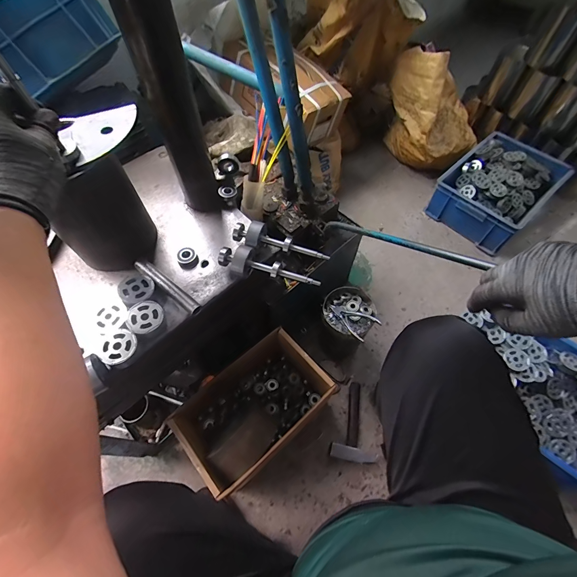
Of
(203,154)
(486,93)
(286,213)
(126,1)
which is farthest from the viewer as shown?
(486,93)

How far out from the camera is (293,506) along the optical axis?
2.438 feet

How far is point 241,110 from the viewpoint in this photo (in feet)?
3.328

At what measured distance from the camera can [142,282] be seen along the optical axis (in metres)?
0.491

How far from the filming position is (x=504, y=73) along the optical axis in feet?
3.859

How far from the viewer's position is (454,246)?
3.775 feet

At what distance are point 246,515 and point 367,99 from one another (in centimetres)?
147.8

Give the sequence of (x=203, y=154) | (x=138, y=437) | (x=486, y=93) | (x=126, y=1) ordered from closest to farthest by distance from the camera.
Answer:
(x=126, y=1)
(x=203, y=154)
(x=138, y=437)
(x=486, y=93)

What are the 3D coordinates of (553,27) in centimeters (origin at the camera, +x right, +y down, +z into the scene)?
(86.5, -85.2, 102.5)

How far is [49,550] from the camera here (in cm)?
15.2

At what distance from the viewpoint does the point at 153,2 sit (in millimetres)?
340

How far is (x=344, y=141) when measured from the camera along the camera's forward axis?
1.243 m

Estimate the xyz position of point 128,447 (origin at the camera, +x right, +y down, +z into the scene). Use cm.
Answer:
(-32.8, 32.6, 64.3)

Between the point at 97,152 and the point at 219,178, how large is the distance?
0.236 meters

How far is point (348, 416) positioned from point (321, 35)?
1197mm

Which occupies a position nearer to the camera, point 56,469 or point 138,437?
point 56,469

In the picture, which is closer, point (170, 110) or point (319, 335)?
point (170, 110)

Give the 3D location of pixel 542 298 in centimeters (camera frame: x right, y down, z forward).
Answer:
(23.7, 1.0, 29.3)

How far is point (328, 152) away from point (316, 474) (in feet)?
3.193

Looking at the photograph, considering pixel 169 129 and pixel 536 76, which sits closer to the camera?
pixel 169 129

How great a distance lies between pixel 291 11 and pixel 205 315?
1189mm

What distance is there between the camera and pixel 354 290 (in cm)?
78.8

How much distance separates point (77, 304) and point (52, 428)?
368mm
